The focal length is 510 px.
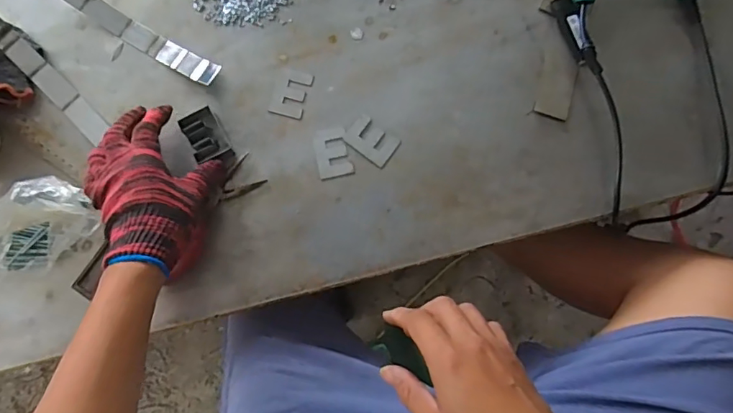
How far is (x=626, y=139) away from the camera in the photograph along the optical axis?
0.561 m

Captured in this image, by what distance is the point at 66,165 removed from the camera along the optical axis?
522mm

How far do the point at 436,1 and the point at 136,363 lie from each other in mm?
483

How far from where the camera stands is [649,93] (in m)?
0.563

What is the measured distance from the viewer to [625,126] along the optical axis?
56.4cm

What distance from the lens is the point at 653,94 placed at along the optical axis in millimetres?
564

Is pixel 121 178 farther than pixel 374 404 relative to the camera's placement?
No

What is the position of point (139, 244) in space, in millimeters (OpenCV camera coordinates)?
(-196, 32, 426)

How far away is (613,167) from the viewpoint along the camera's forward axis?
55.1 cm

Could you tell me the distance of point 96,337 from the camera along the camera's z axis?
38.4 centimetres

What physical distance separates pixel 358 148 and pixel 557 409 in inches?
12.92

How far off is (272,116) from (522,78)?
0.284m

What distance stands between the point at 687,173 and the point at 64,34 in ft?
2.339

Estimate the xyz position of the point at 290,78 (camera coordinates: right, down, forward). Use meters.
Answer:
(-0.087, -0.144, 0.553)

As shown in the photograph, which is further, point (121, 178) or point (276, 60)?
point (276, 60)

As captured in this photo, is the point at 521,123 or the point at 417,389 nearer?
the point at 417,389

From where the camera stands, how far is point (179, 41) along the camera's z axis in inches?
21.71

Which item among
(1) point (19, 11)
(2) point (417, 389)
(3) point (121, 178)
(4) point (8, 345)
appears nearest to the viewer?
(2) point (417, 389)

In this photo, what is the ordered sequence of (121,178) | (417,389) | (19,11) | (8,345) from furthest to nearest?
(19,11)
(8,345)
(121,178)
(417,389)

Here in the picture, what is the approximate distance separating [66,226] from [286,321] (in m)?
0.264

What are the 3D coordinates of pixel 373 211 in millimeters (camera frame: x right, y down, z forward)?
(6, 4, 539)

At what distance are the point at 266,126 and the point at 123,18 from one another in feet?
0.691

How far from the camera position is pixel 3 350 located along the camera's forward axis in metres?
0.500
